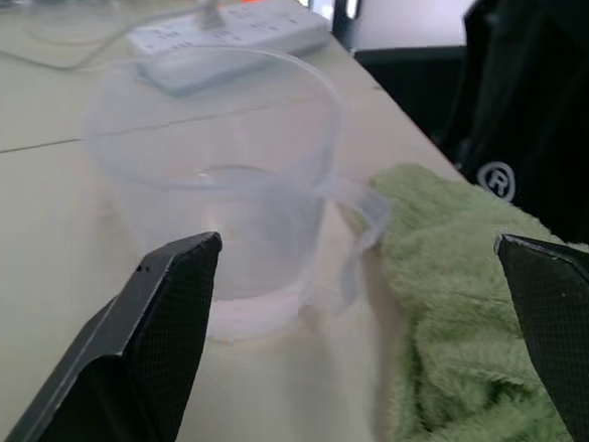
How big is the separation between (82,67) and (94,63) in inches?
0.50

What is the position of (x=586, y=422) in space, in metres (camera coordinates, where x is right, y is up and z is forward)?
(0.050, -0.035, 0.067)

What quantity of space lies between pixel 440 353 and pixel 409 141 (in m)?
0.206

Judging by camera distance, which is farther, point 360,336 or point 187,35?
point 187,35

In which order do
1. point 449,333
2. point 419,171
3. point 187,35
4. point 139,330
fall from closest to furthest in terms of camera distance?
point 139,330 < point 449,333 < point 419,171 < point 187,35

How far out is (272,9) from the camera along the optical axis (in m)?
0.403

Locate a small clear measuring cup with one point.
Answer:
(216, 183)

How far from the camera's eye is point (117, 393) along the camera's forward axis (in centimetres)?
5.7

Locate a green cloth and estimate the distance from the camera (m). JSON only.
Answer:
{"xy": [459, 315], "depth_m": 0.158}

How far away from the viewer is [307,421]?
6.57 inches

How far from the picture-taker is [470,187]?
23.8 cm

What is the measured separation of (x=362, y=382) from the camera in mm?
181

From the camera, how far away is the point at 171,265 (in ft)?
0.243

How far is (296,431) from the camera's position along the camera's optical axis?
0.164 meters

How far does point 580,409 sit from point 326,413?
119 millimetres

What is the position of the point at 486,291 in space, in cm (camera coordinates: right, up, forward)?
(7.9, -2.9, 16.1)

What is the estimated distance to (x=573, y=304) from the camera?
0.231ft

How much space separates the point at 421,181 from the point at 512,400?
0.426ft

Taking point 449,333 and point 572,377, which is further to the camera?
point 449,333
